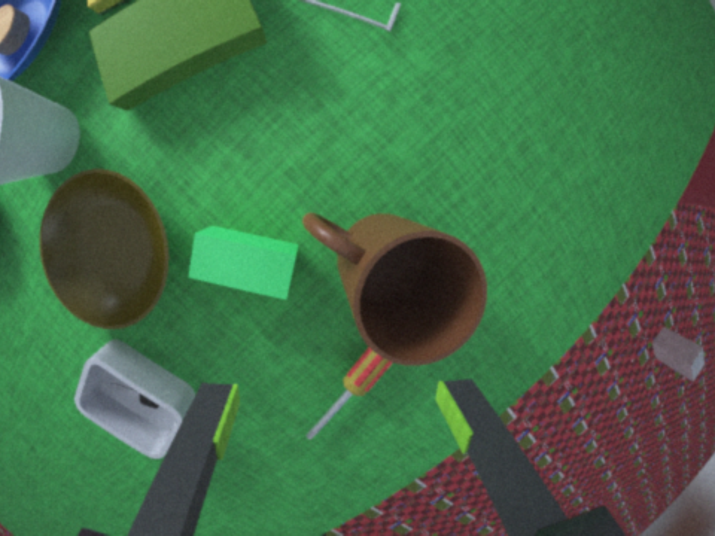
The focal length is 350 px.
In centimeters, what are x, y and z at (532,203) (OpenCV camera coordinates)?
(16.1, -5.8, 29.5)

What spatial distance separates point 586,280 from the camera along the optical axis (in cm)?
32.3

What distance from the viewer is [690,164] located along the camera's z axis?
1.039 ft

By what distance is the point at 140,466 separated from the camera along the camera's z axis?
1.011 feet

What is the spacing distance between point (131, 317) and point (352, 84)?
0.26 metres

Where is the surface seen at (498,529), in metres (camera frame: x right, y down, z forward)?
(0.805, 1.389, 1.450)

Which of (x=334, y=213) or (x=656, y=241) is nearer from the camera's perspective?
(x=334, y=213)

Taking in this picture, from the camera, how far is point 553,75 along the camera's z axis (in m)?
0.27

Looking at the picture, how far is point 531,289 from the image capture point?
12.37 inches

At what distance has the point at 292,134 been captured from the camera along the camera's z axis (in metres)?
0.26

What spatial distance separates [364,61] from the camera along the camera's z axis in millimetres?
249

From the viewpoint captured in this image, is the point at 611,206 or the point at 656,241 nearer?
the point at 611,206

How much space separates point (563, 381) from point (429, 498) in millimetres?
741

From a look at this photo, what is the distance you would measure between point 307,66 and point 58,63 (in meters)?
0.24

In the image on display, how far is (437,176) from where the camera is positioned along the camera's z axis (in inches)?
10.95

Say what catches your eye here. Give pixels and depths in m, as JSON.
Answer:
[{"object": "mug", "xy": [405, 285], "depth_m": 0.291}, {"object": "bowl", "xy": [103, 249], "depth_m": 0.249}, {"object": "box", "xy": [170, 43], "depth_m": 0.196}, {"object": "screwdriver", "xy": [356, 384], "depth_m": 0.284}, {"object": "hex key", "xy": [358, 17], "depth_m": 0.236}, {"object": "block", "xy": [243, 261], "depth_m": 0.228}]

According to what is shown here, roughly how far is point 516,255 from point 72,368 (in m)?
0.46

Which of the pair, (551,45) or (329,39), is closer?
(329,39)
